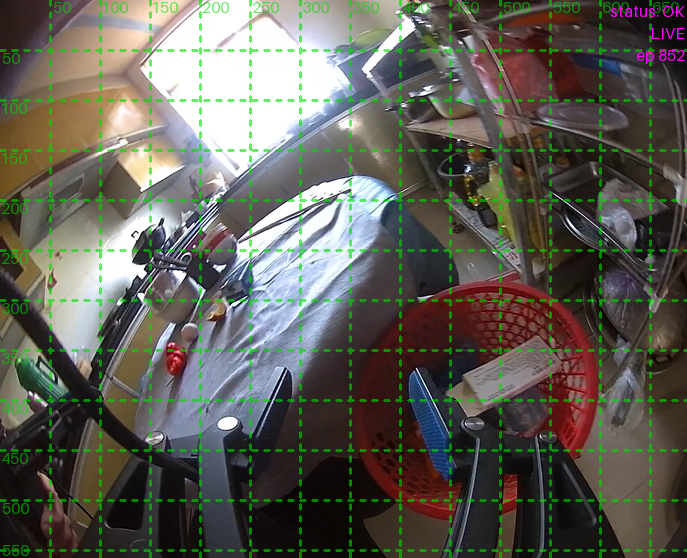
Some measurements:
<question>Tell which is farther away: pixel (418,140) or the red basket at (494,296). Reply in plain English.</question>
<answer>The more distant is pixel (418,140).</answer>
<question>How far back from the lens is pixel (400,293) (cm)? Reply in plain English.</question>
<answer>Roughly 30.9 cm from the viewpoint.</answer>
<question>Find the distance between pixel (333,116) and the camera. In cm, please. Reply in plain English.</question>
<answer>133.0 cm, roughly.</answer>
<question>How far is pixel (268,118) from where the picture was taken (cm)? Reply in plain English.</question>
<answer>175.6 cm from the camera.</answer>
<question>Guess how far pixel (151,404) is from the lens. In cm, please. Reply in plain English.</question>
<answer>Somewhere near 48.3 cm.</answer>
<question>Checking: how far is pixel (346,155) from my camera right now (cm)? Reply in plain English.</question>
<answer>I'd estimate 146.9 cm.</answer>
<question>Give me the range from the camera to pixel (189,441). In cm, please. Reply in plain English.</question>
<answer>Roughly 6.9 cm from the viewpoint.</answer>
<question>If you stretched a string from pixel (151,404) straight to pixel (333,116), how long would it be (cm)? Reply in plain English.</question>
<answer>168.1 cm or so.</answer>
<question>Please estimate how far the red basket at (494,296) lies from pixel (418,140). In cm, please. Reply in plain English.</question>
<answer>About 95.3 cm apart.</answer>
